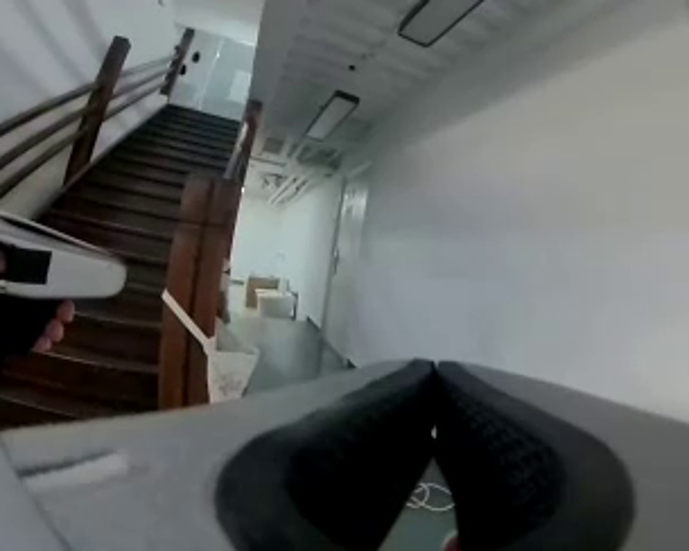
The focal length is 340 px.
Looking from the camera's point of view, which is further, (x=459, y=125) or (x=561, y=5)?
(x=459, y=125)

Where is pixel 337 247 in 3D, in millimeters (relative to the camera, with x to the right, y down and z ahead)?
(-93, -357, 4448)

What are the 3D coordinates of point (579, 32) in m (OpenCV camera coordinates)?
(1.027, -1.079, 1.025)

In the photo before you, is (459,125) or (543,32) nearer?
(543,32)

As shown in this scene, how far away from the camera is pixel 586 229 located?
1072mm

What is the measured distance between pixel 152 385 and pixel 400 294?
1.69 metres

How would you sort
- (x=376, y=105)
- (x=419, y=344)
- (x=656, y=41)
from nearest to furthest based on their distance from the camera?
1. (x=656, y=41)
2. (x=419, y=344)
3. (x=376, y=105)

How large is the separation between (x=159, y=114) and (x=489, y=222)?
15.067 ft

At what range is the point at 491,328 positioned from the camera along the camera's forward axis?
5.213ft

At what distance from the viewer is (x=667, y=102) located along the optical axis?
27.70 inches

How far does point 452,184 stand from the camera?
200.5 centimetres

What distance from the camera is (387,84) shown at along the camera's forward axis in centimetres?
266.2

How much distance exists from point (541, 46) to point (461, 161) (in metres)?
0.83

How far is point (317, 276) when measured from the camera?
519.5 centimetres

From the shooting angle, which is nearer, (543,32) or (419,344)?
(543,32)

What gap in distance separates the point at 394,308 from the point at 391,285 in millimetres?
196

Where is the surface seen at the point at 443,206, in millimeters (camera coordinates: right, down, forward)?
(630, -433, 2087)

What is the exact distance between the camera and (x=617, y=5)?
2.666 feet

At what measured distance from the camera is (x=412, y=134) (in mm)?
2644

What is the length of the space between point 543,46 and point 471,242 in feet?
3.77

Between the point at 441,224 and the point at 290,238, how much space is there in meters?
4.53

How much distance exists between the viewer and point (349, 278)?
3.88m

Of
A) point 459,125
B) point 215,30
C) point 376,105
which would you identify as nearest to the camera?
point 459,125
